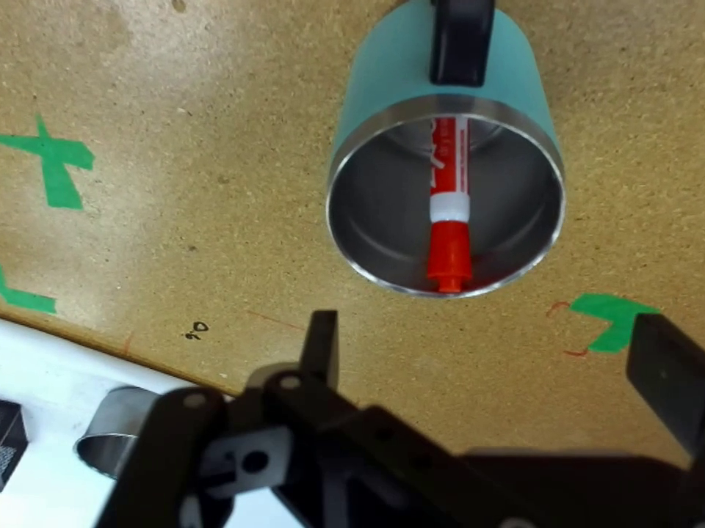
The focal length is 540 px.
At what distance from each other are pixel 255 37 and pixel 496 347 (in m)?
0.289

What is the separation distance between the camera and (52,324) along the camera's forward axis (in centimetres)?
48.0

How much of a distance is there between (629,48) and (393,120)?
15.4cm

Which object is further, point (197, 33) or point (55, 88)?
point (55, 88)

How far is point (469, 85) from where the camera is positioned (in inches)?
6.72

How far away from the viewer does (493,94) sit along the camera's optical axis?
0.172 meters

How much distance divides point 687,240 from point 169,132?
32.1 cm

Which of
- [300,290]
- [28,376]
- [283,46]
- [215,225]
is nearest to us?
[283,46]

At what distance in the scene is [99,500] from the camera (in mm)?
764

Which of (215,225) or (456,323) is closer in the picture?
(215,225)

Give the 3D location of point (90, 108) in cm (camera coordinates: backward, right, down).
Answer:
(-31.6, -14.8, -8.8)

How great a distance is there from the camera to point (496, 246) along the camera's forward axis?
22.4 centimetres

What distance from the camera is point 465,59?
16.5cm

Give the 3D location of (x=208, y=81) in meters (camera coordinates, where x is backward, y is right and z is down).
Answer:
(-0.293, -0.076, -0.098)

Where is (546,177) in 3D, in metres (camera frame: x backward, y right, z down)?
(-0.194, 0.072, -0.032)

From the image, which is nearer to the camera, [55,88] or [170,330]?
[55,88]

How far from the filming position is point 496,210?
0.733 ft

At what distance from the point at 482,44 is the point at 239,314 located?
1.061 feet

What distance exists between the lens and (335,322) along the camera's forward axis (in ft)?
0.479

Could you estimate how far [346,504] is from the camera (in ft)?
0.324

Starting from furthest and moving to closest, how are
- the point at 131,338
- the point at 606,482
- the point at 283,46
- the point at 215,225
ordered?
1. the point at 131,338
2. the point at 215,225
3. the point at 283,46
4. the point at 606,482

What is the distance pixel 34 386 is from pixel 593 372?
0.527 m

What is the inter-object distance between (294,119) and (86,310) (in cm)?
27.0
